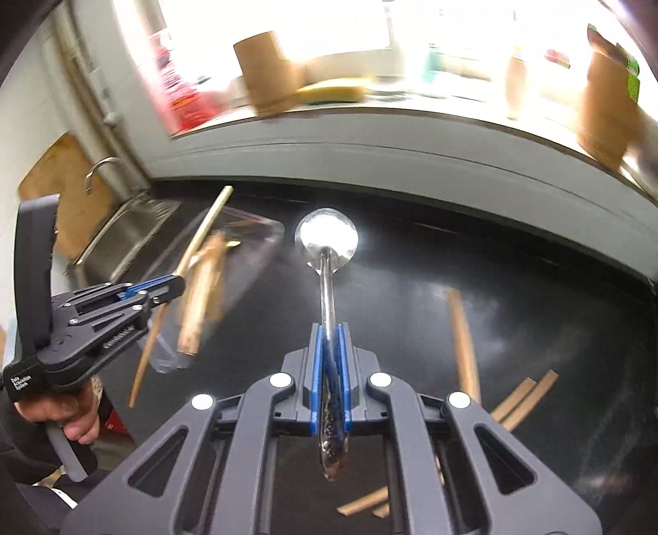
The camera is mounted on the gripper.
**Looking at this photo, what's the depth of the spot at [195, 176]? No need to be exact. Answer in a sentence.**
From the viewpoint of this photo, the spot at [195, 176] is 580 millimeters away.

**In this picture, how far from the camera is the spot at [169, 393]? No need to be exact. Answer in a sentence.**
The camera sees the spot at [169, 393] at a depth of 272 millimeters.

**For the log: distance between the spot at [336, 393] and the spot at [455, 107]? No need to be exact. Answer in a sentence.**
The spot at [336, 393] and the spot at [455, 107] are 320 millimeters apart.

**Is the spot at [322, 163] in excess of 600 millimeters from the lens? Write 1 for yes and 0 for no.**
0

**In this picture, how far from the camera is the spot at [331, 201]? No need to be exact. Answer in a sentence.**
The range from the camera to the spot at [331, 201] is 418 millimeters.

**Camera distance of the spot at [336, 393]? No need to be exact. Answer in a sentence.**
The distance from the camera to the spot at [336, 393] is 90 millimeters.

